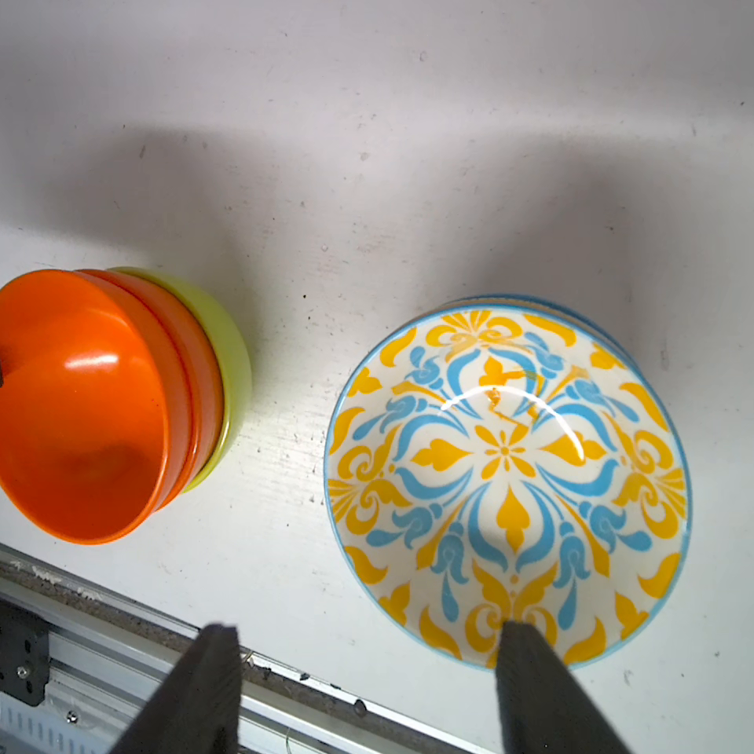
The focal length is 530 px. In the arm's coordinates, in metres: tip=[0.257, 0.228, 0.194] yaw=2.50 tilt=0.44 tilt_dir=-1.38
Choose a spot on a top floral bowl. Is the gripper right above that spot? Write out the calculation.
Top floral bowl: at (507, 456)
Where the gripper would land: (475, 426)
Gap right in the picture ≈ 0.013 m
Gap up in the picture ≈ -0.011 m
Picture right, in the arm's axes = (cos(yaw), sin(yaw)) = (cos(2.50), sin(2.50)) = (-0.801, 0.598)
Picture up, in the arm's axes = (-sin(yaw), cos(yaw)) = (-0.598, -0.801)
Move = gap right * picture right + gap up * picture up = 0.013 * (-0.801, 0.598) + (-0.011) * (-0.598, -0.801) = (-0.004, 0.017) m
Goal = tip + move = (0.257, 0.228) + (-0.004, 0.017) = (0.253, 0.245) m
Distance to move = sqrt((-0.004)^2 + 0.017^2) = 0.017 m
Lined up (within 0.02 m)? 0.017 < 0.02, so yes
